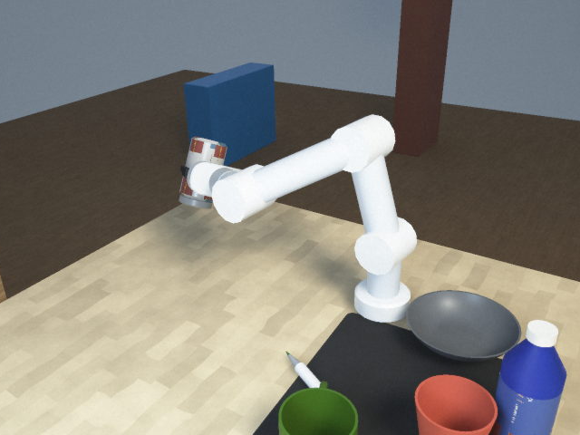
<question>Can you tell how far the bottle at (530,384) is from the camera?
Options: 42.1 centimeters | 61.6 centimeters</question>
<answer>61.6 centimeters</answer>
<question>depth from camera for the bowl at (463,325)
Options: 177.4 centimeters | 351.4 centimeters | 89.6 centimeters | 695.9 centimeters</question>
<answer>89.6 centimeters</answer>
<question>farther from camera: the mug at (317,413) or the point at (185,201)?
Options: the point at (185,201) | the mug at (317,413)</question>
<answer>the point at (185,201)</answer>
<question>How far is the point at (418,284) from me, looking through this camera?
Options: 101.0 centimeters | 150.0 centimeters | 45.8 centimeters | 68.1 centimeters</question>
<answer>101.0 centimeters</answer>
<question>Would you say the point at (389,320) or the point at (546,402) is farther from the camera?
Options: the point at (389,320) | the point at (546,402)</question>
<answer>the point at (389,320)</answer>
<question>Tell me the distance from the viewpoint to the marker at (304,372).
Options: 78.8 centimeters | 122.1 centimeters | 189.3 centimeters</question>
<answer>78.8 centimeters</answer>
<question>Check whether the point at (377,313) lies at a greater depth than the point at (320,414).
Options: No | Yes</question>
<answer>Yes</answer>
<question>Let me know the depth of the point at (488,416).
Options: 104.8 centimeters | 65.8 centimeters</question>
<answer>65.8 centimeters</answer>
